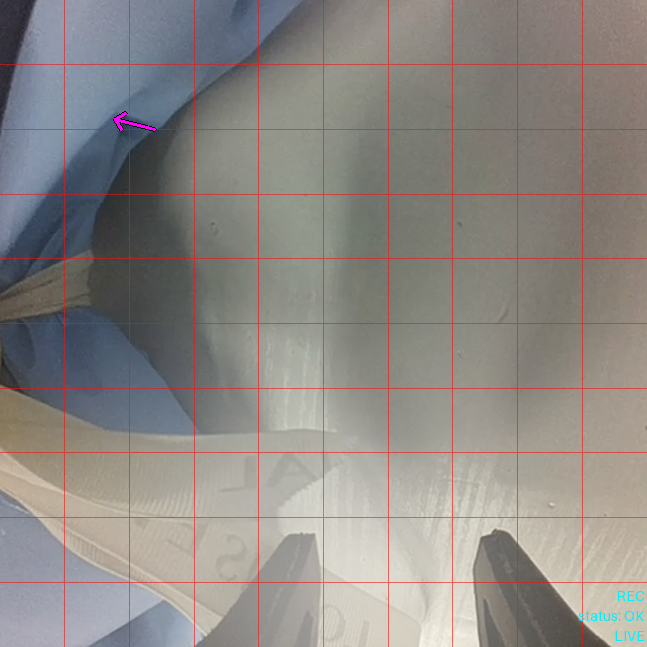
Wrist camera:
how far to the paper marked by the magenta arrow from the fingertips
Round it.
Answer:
Approximately 5 inches.
